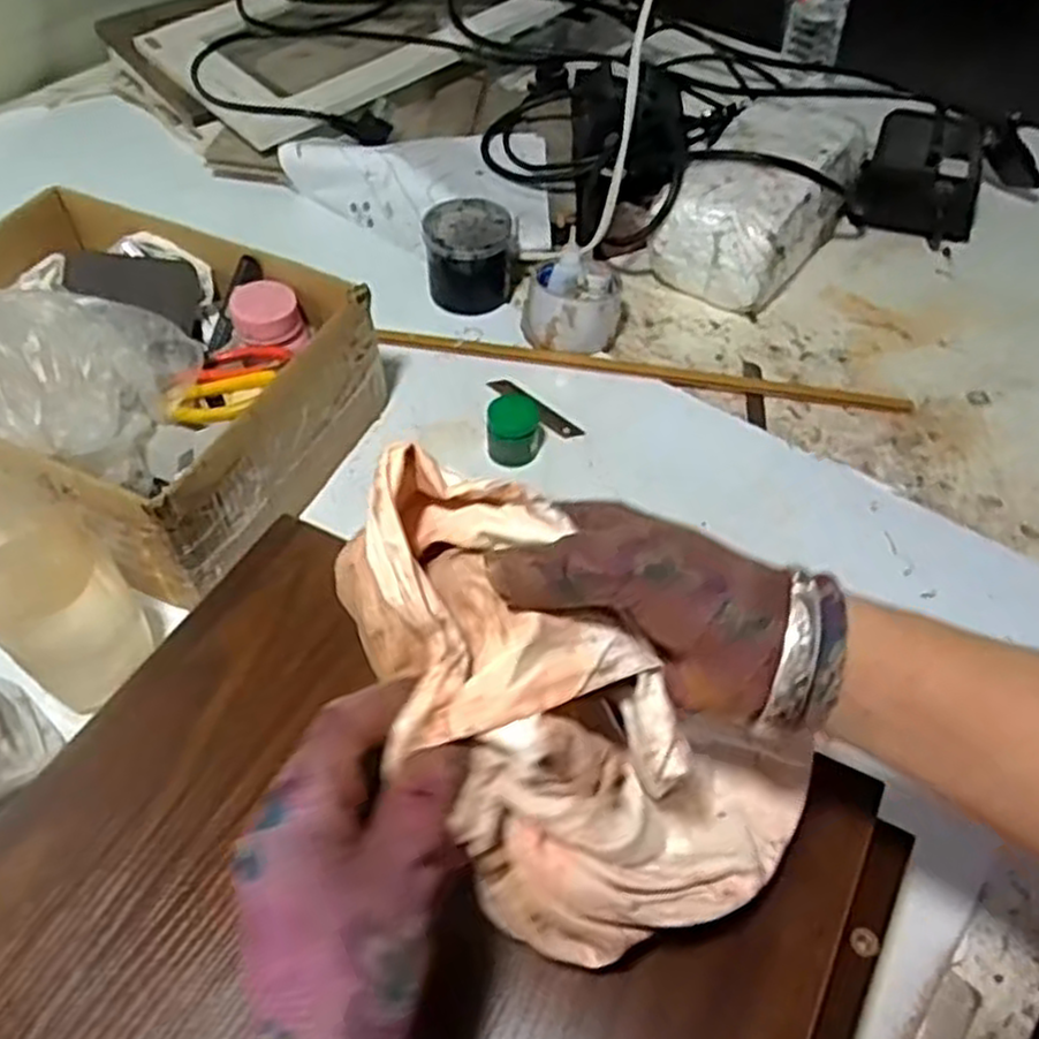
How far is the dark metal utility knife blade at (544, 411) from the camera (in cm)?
75.0
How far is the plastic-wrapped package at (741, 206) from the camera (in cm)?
86.6
